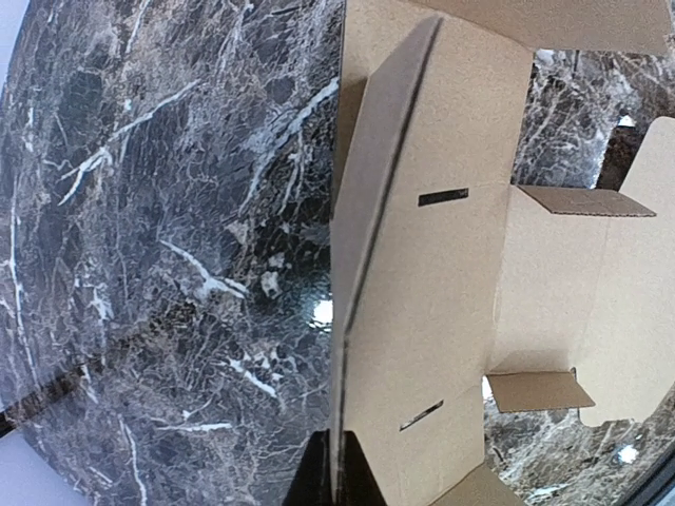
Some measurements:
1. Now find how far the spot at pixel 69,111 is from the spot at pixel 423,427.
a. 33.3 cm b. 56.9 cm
a. 33.3 cm
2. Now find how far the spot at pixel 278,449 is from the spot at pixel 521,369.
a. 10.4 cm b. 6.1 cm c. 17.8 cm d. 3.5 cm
c. 17.8 cm
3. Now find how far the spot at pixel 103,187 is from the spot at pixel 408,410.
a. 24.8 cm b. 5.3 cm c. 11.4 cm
a. 24.8 cm
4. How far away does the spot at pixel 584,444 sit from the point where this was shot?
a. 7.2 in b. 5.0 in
a. 7.2 in
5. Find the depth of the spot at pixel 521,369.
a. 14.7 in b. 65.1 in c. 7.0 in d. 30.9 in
c. 7.0 in
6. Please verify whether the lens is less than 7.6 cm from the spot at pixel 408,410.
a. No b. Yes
a. No
